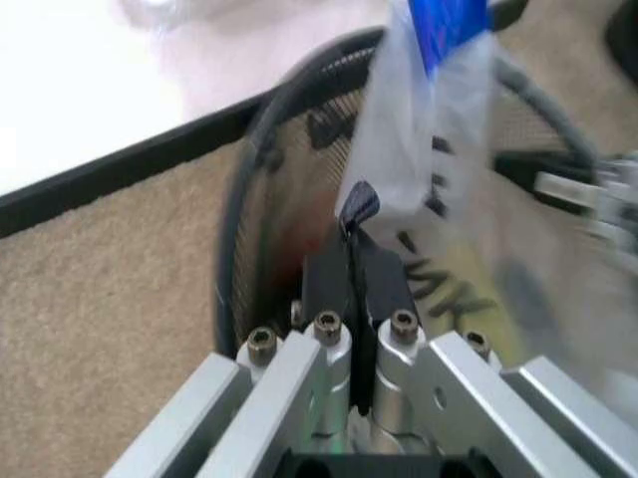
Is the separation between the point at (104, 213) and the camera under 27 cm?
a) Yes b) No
b

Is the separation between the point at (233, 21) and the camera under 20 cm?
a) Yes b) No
b

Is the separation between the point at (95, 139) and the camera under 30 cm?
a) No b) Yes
a

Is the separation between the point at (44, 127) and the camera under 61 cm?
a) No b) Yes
b

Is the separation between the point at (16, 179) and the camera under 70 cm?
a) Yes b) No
a

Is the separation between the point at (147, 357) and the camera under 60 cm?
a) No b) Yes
b

